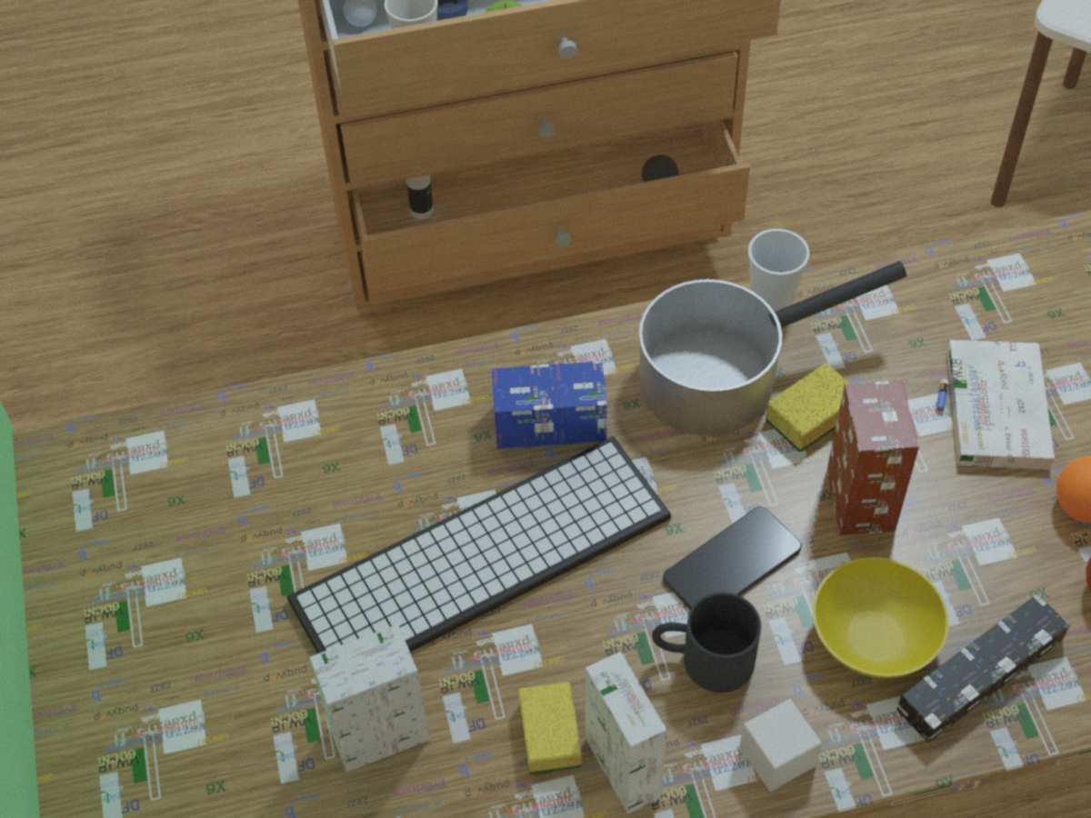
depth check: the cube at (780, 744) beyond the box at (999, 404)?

No

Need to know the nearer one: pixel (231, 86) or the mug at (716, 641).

mug at (716, 641)

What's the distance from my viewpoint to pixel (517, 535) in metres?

1.93

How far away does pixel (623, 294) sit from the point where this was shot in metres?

3.13

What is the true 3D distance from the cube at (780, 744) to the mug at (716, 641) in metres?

0.17

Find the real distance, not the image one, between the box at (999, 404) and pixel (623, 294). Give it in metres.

1.20

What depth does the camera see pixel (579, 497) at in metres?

1.96

